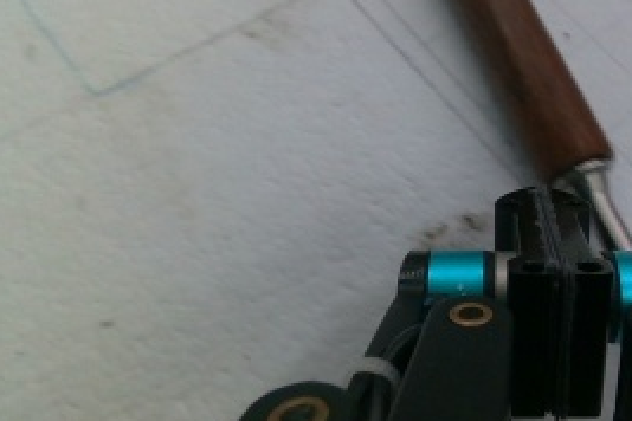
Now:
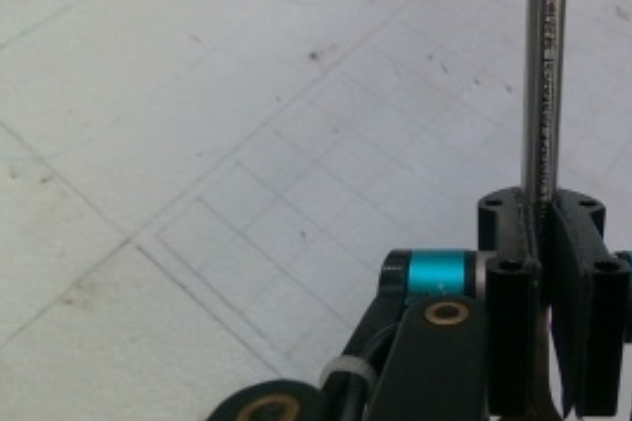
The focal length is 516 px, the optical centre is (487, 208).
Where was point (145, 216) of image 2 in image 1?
out of view
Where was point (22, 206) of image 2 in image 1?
out of view
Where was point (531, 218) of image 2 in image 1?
on the gripper
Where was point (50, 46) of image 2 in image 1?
out of view
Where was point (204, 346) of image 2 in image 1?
[433, 136]
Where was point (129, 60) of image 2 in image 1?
out of view
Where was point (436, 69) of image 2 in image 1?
out of view
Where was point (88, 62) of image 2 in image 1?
out of view
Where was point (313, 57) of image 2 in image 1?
out of view
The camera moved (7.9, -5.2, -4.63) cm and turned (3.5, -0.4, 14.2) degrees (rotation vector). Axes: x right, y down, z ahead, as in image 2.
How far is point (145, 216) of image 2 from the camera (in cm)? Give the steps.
In image 1: out of view, so can't triangulate
Depth ≈ 19.2 cm
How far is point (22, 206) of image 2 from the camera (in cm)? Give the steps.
In image 1: out of view, so can't triangulate
Depth ≈ 19.2 cm
